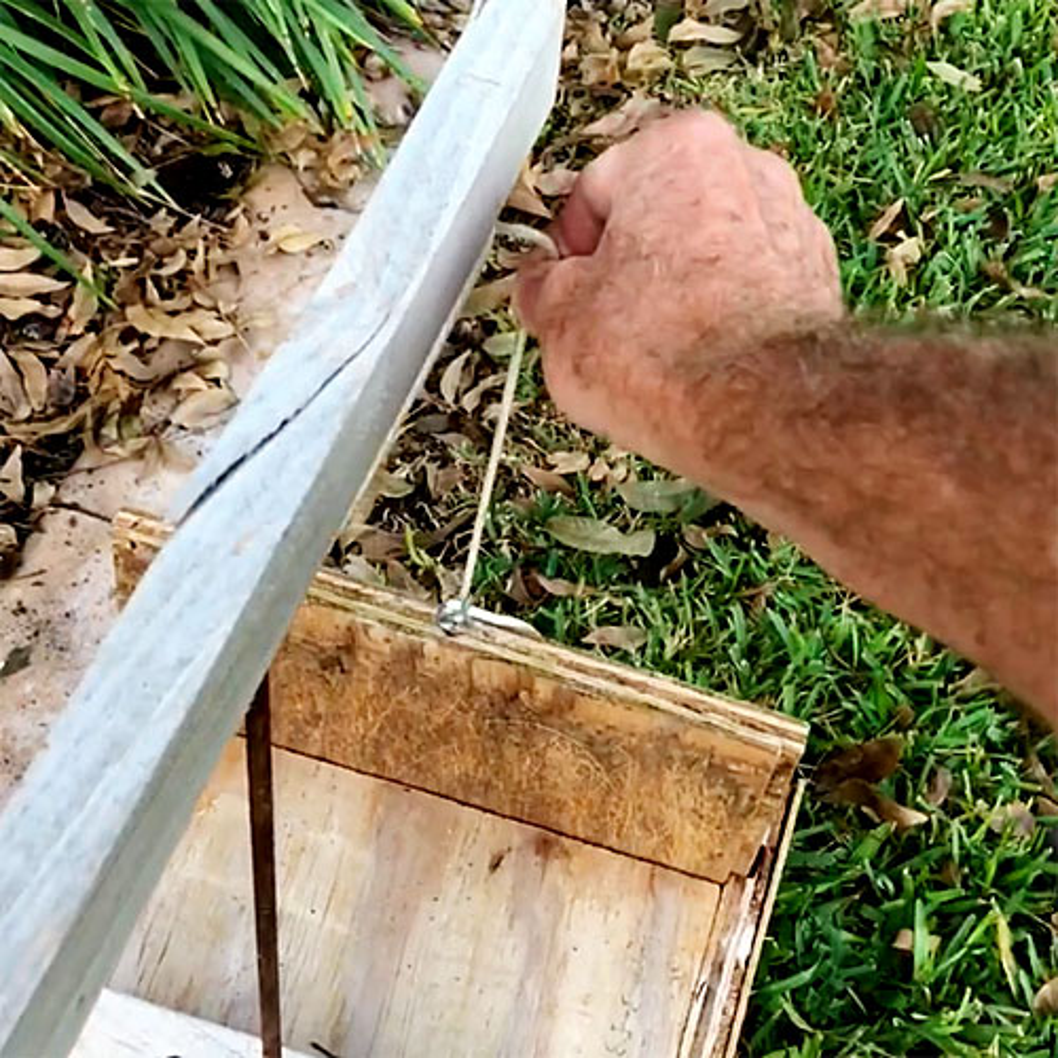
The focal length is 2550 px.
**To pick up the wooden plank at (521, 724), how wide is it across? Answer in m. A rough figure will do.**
About 0.1m

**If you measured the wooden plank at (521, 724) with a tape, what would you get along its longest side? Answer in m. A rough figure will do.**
About 0.4m

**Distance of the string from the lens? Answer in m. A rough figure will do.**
About 1.3m

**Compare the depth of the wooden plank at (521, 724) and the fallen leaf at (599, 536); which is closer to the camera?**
The wooden plank

